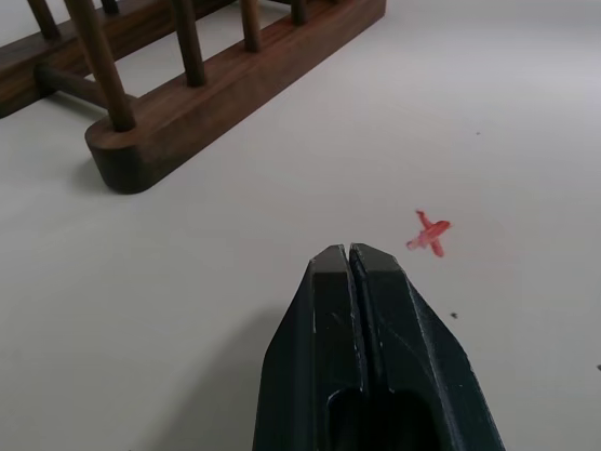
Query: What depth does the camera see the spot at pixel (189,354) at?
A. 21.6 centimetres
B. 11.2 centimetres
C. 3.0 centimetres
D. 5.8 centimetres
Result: B
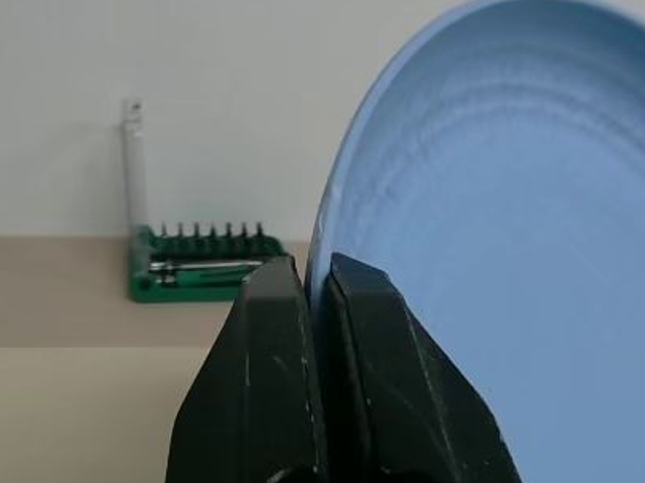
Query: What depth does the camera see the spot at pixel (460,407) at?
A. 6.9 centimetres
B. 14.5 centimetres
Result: A
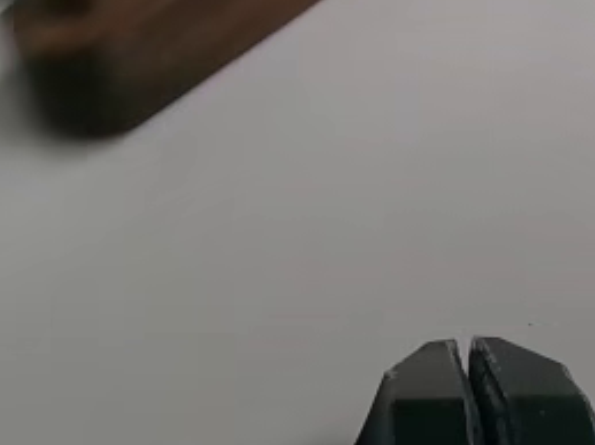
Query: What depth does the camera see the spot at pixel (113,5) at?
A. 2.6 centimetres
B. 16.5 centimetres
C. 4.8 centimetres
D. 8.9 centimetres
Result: B
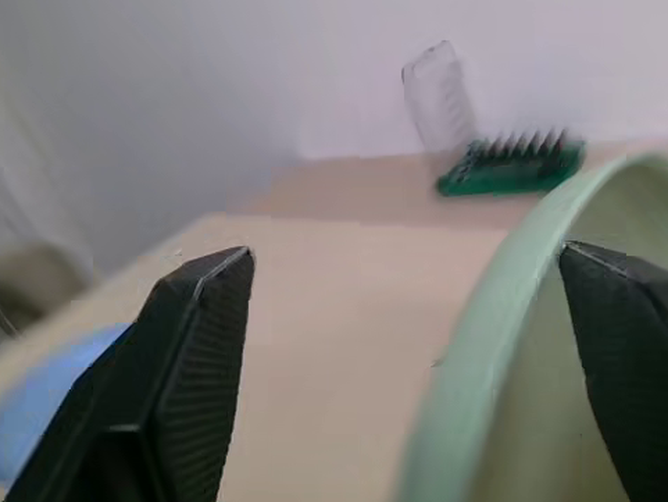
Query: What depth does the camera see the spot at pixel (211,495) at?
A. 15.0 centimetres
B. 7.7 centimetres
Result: B
